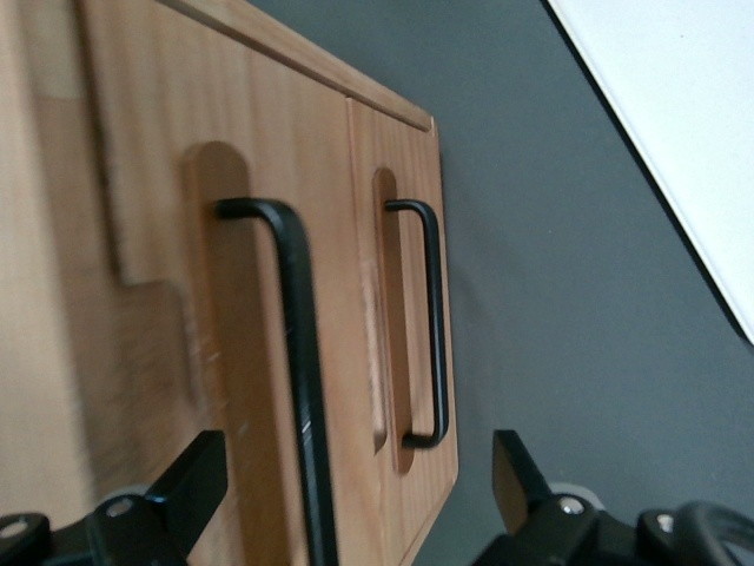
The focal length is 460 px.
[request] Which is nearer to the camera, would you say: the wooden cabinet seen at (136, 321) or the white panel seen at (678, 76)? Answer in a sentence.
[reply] Of the wooden cabinet seen at (136, 321) and the white panel seen at (678, 76), nearest the camera position is the wooden cabinet.
